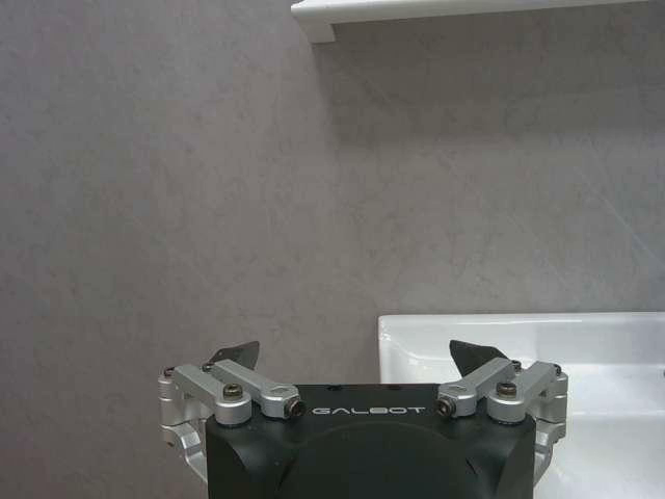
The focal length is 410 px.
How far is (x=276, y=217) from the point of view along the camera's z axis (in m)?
0.567

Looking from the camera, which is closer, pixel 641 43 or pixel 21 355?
pixel 641 43

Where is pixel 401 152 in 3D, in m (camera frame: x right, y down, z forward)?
(0.087, -0.130, 0.525)

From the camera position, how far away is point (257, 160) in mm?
546

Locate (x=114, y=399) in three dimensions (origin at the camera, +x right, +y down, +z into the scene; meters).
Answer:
(-0.372, 0.248, 0.688)

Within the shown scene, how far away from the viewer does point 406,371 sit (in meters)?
0.533

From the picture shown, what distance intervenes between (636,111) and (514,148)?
0.469ft

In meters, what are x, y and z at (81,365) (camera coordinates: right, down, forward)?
(-0.419, 0.185, 0.673)

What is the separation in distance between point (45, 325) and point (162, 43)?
0.479m

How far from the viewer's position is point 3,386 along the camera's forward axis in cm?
69.9

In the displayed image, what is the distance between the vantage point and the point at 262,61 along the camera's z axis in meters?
0.508

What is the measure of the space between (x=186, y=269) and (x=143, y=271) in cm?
6.7

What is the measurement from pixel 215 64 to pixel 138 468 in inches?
27.30

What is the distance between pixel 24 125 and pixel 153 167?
0.188 metres

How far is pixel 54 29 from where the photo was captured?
0.521m

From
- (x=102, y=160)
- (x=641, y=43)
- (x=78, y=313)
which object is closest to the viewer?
(x=641, y=43)

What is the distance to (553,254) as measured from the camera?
0.548m

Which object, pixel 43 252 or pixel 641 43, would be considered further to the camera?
pixel 43 252

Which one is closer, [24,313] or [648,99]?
[648,99]

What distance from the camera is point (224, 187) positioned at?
56.1cm

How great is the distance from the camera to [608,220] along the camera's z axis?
0.529m

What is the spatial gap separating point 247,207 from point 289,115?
135mm

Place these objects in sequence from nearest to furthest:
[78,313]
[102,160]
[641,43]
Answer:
[641,43] < [102,160] < [78,313]
